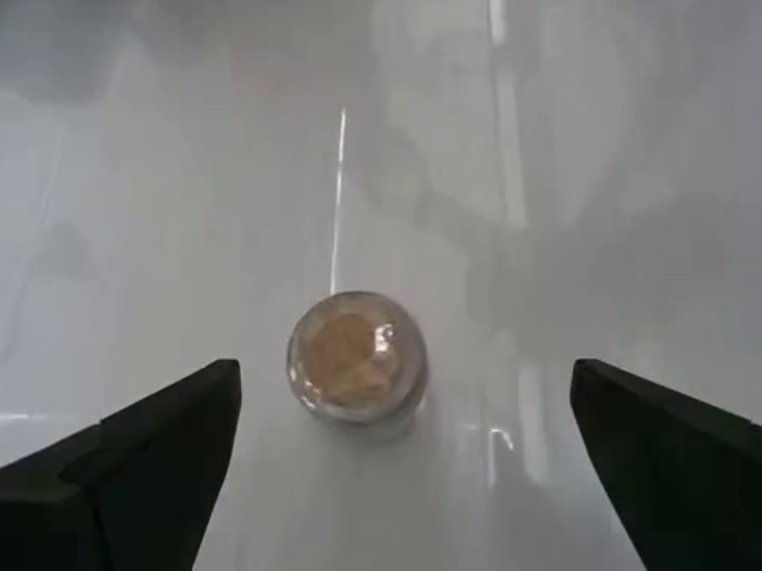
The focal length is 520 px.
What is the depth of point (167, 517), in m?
0.076
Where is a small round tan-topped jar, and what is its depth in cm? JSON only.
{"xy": [354, 351], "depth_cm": 13.3}
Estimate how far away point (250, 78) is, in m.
0.248
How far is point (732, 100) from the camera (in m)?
0.212
